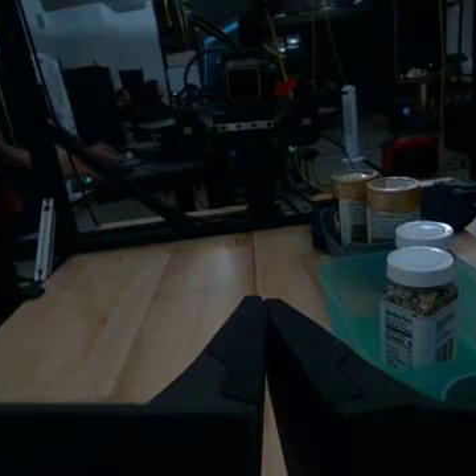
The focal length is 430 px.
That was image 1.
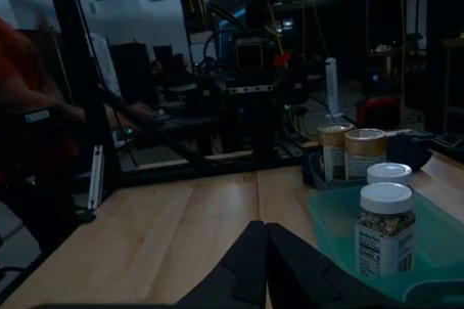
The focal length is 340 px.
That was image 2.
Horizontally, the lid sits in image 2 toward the right.
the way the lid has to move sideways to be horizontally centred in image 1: left.
